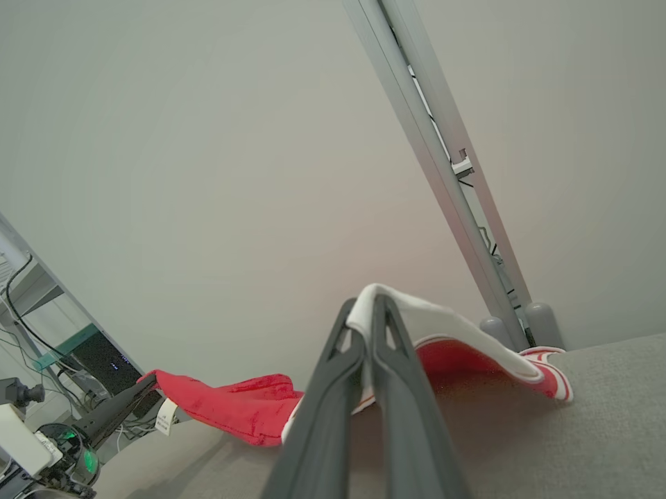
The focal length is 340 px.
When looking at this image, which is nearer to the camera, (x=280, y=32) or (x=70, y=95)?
(x=280, y=32)

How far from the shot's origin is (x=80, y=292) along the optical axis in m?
0.806

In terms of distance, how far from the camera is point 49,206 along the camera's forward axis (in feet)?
2.269

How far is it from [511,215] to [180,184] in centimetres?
49.8

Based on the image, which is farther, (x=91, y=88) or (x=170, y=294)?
(x=170, y=294)

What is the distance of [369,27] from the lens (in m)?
0.375

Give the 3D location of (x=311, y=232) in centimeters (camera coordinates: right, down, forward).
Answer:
(-3.4, -2.6, 54.1)

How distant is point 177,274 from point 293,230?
27.9 cm

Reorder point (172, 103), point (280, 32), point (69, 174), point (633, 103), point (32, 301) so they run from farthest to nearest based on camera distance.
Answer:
point (32, 301)
point (69, 174)
point (172, 103)
point (280, 32)
point (633, 103)

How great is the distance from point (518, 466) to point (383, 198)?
1.143 ft

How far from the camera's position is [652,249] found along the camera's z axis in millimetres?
382

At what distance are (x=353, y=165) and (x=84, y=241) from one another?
1.912 feet

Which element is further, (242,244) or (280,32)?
(242,244)

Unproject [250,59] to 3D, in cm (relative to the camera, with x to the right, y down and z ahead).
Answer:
(-10.0, -23.2, 42.1)

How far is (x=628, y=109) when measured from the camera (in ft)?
1.053

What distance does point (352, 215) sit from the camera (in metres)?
0.504

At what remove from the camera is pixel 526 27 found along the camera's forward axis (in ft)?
1.060

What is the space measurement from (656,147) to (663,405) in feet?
0.959

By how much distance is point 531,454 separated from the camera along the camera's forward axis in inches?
7.91

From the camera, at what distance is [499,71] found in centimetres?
35.3

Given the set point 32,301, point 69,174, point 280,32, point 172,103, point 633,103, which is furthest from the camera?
point 32,301

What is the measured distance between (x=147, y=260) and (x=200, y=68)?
15.47 inches

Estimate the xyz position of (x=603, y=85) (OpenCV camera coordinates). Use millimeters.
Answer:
(277, -169, 319)
